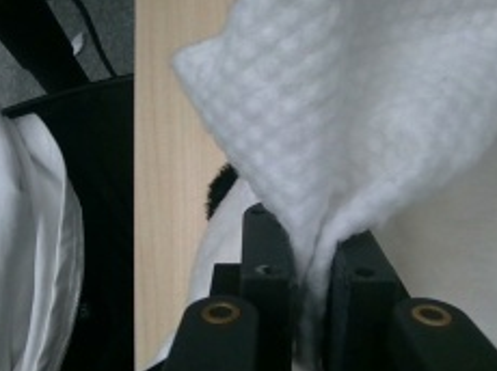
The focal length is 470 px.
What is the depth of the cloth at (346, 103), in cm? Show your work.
Actual size ≈ 5.0 cm
Edge pixels: (232, 11), (446, 183)
Size in the image = √((446 - 232)² + (183 - 11)²) = 275 px
Distance = focal length × actual size / size in the image = 470 × 5.0 / 275 = 8.5 cm
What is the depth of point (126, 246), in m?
0.352
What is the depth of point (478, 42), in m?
0.086
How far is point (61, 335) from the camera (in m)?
0.308
